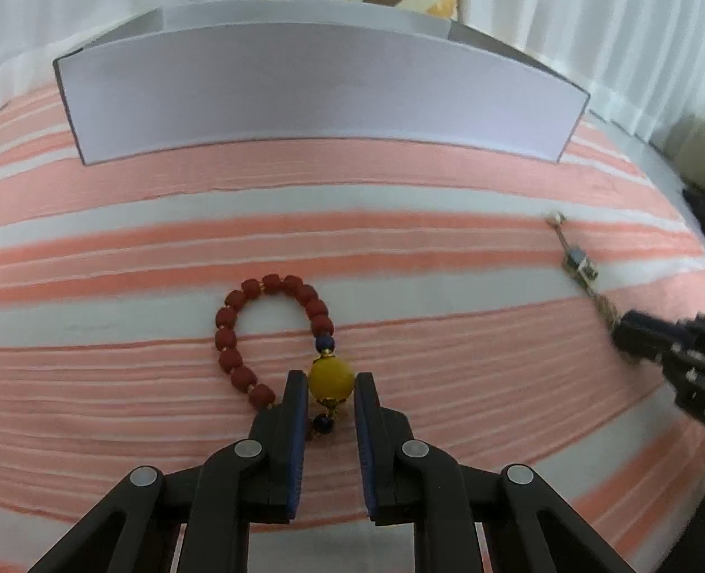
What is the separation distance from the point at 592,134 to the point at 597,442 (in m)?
0.633

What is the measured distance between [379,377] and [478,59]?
25.6cm

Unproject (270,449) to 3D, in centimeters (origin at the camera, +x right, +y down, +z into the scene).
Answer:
(-1.9, 3.9, 7.5)

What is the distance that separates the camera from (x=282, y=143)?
244 millimetres

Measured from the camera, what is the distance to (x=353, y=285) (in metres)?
0.167

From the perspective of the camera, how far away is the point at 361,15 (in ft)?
1.331

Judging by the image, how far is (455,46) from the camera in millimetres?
211

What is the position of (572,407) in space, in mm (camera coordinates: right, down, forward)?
(112, 59, 140)

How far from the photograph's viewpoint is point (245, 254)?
16.9 cm

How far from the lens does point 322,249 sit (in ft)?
0.588

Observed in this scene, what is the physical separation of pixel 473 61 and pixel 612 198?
24.4 cm

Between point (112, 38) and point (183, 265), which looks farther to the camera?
point (112, 38)

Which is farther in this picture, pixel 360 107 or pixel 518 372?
pixel 360 107

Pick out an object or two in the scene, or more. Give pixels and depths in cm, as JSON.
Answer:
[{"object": "big yellow bead", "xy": [329, 381], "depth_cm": 11.5}, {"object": "long white open box", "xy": [320, 89], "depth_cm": 22.4}, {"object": "pink-and-white striped cloth", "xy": [108, 429], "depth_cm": 10.1}]

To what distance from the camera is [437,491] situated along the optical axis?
0.062 meters

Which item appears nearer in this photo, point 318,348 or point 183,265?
point 318,348

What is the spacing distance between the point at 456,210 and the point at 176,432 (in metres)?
0.208

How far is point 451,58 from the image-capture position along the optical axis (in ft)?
0.723
